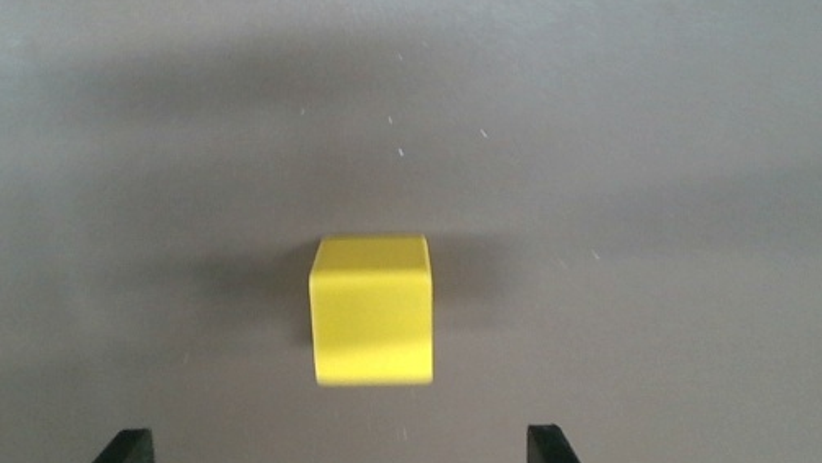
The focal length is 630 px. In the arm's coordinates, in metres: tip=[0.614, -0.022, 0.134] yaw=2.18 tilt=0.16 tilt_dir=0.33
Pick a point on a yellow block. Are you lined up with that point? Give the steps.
Yellow block: pixel (370, 280)
Spot straight below the gripper: (364, 293)
Gap right in the image: about 0.003 m
Gap up in the image: about 0.005 m
Image right, in the arm's axes = (cos(yaw), sin(yaw)) = (cos(2.18), sin(2.18)) = (-0.572, 0.820)
Image up, in the arm's axes = (-sin(yaw), cos(yaw)) = (-0.820, -0.572)
Move = gap right * image right + gap up * image up = 0.003 * (-0.572, 0.820) + 0.005 * (-0.820, -0.572) = (-0.006, 0.000) m
Target = tip + move = (0.614, -0.022) + (-0.006, 0.000) = (0.608, -0.022) m
Distance to move = sqrt((-0.006)^2 + 0.000^2) = 0.006 m
Lined up (within 0.02 m)? 0.006 < 0.02, so yes
